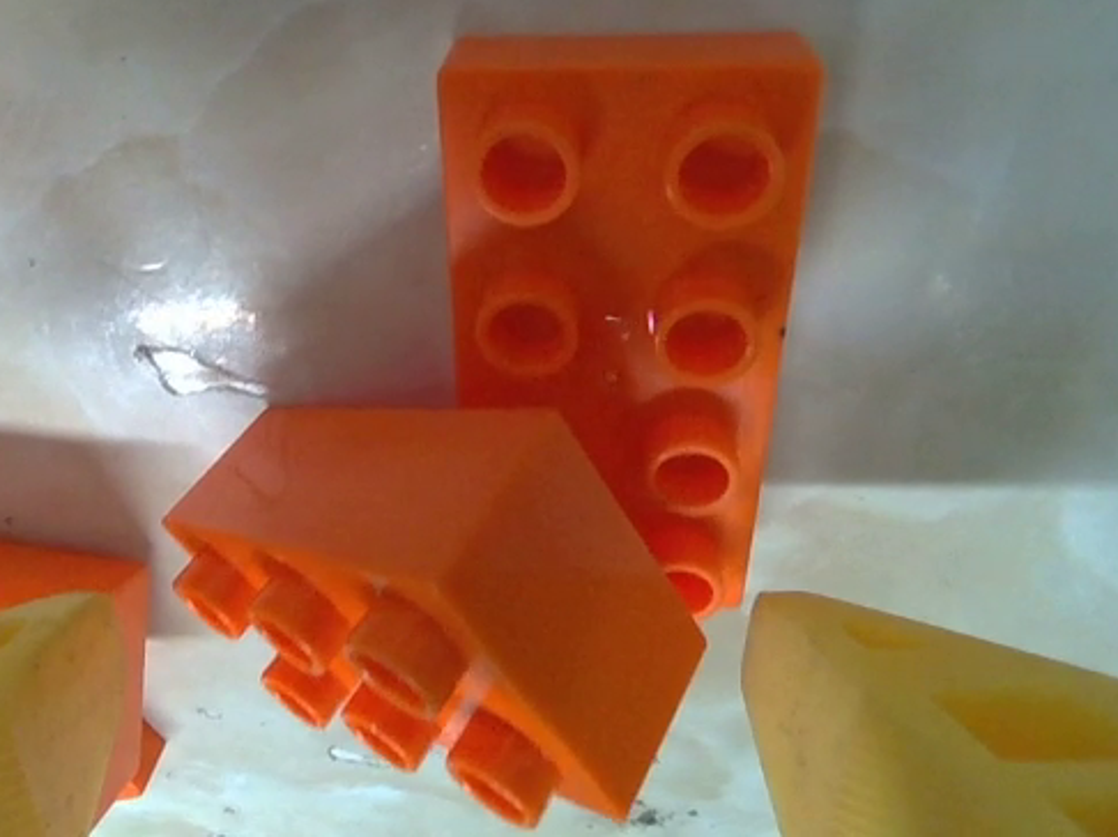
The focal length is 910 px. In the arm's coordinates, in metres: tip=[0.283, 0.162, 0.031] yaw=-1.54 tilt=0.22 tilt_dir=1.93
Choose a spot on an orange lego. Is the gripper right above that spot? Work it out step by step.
Orange lego: pixel (624, 171)
Going straight down, the gripper lands at: (434, 636)
Gap right in the picture ≈ 0.014 m
Gap up in the picture ≈ 0.047 m
Picture right, in the arm's axes = (cos(yaw), sin(yaw)) = (cos(-1.54), sin(-1.54)) = (0.031, -1.000)
Picture up, in the arm's axes = (-sin(yaw), cos(yaw)) = (1.000, 0.031)
Move = gap right × picture right + gap up × picture up = 0.014 × (0.031, -1.000) + 0.047 × (1.000, 0.031) = (0.047, -0.013) m
Target = tip + move = (0.283, 0.162) + (0.047, -0.013) = (0.330, 0.149) m
Distance to move = √(0.047² + (-0.013)²) = 0.049 m
Lined up (within 0.02 m)? 0.049 ≥ 0.02, so no
